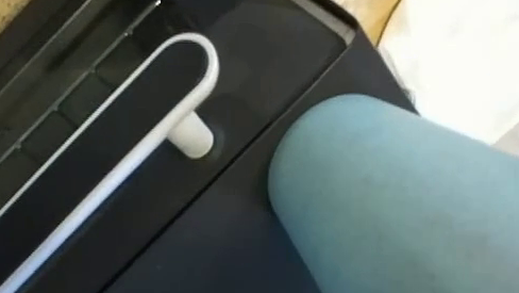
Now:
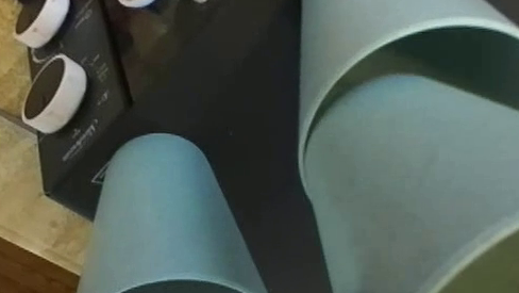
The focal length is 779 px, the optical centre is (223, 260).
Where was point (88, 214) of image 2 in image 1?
out of view
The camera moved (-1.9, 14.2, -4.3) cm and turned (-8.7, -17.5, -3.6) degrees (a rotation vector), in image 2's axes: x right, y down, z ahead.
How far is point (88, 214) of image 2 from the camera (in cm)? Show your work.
In image 1: out of view, so can't triangulate
Estimated depth ≈ 42.4 cm
